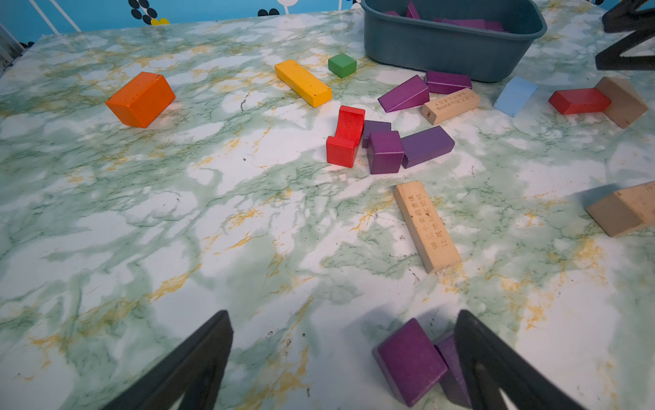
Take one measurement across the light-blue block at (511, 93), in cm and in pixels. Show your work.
Actual size ≈ 3.0 cm
Edges: (504, 88), (525, 103)
Size in the image = √((525 − 504)² + (103 − 88)²) = 26 px
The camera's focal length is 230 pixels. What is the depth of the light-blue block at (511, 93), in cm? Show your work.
Distance from the camera = focal length × actual size / size in the image = 230 × 3.0 / 26 = 26.5 cm
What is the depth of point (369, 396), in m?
0.146
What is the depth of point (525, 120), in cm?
29.4
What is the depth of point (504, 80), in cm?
34.4
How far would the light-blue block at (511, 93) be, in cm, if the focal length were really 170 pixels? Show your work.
Distance from the camera = focal length × actual size / size in the image = 170 × 3.0 / 26 = 19.6 cm
